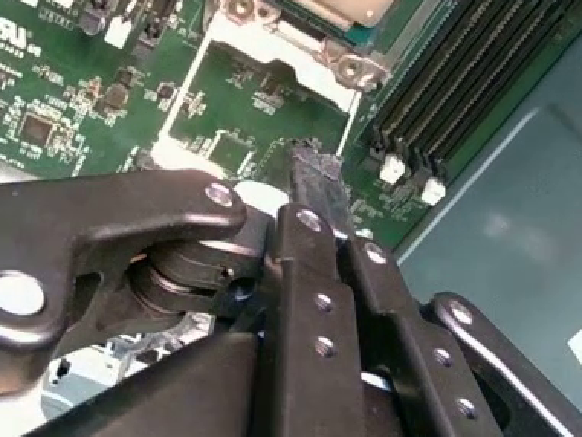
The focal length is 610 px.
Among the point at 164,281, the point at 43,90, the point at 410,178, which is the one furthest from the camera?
the point at 410,178

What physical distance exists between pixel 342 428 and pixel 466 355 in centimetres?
5.0

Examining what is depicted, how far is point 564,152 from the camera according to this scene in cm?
21.4

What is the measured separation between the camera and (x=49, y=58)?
225mm

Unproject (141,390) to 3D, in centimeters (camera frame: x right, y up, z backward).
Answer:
(-1.8, -2.0, -7.0)

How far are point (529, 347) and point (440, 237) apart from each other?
7.7 centimetres

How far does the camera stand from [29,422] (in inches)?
2.67

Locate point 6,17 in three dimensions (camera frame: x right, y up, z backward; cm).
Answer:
(-10.5, 7.4, -21.5)

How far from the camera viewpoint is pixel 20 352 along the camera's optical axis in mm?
65

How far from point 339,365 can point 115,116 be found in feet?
0.609

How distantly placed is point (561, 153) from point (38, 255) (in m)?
0.189

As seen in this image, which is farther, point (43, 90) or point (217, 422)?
point (43, 90)

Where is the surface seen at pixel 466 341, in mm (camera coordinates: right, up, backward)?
(32, -23, -114)

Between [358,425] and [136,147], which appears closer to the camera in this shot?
[358,425]

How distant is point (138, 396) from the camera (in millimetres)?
68

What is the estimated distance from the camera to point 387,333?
103 mm

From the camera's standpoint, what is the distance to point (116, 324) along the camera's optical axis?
0.103m

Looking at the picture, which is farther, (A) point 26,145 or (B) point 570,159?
(A) point 26,145

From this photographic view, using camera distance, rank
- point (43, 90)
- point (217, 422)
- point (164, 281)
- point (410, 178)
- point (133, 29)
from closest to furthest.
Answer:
point (217, 422) → point (164, 281) → point (133, 29) → point (43, 90) → point (410, 178)

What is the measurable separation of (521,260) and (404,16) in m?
0.096

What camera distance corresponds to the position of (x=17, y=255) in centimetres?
7.4

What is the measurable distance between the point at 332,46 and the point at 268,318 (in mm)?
156

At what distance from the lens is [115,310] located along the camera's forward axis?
0.104 metres
